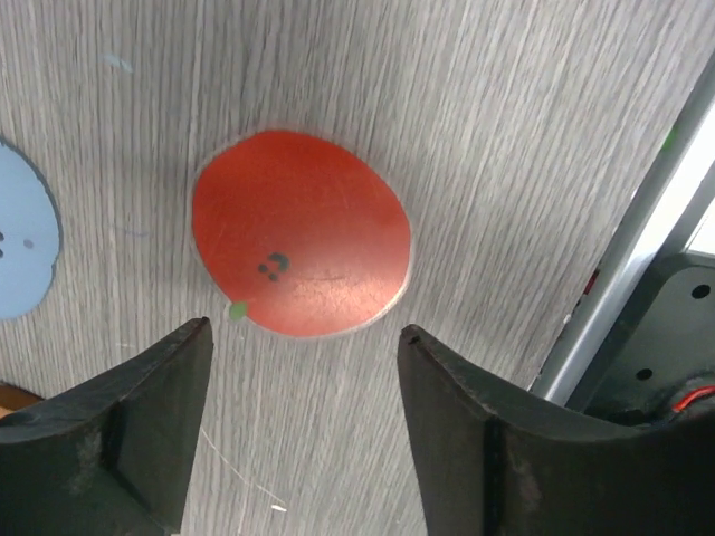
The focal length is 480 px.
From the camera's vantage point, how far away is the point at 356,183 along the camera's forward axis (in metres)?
0.168

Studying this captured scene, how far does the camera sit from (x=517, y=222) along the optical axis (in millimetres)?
180

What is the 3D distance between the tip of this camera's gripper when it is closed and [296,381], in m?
0.072

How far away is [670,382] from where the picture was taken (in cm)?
20.9

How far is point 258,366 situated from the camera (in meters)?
0.208

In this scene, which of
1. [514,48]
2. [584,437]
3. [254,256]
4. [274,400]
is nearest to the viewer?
[584,437]

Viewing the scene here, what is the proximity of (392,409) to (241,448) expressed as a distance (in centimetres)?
7.7

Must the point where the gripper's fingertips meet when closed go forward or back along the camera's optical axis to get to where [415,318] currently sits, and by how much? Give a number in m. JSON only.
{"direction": "forward", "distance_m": 0.051}

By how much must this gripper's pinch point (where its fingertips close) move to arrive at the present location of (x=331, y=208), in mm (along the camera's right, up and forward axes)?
(7, 41, 24)

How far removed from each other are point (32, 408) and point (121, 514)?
0.078ft

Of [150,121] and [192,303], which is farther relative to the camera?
[192,303]

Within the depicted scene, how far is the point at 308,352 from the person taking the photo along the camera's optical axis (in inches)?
8.08

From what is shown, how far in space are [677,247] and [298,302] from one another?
0.143 meters

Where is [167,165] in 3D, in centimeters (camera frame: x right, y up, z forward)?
(-6.6, 3.6, 16.3)

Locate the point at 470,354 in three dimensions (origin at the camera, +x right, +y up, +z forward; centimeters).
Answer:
(4.7, -3.7, 20.9)

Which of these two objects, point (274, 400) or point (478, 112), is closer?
point (478, 112)

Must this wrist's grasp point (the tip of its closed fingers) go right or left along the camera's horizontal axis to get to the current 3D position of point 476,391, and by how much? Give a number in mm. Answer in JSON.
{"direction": "right", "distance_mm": 39}

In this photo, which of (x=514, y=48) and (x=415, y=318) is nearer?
(x=514, y=48)

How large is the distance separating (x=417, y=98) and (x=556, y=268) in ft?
0.278

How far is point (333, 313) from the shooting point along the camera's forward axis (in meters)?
0.195

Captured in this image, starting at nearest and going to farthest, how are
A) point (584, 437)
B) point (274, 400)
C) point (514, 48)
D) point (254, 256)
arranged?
point (584, 437), point (514, 48), point (254, 256), point (274, 400)

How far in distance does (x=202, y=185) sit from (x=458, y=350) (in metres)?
0.123

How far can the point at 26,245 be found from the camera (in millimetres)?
173

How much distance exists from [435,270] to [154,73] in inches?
4.72

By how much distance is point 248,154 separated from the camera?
16.2cm

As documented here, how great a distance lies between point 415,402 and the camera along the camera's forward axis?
0.128 m

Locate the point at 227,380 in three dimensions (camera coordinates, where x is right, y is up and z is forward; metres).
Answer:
(-0.058, -0.050, 0.211)
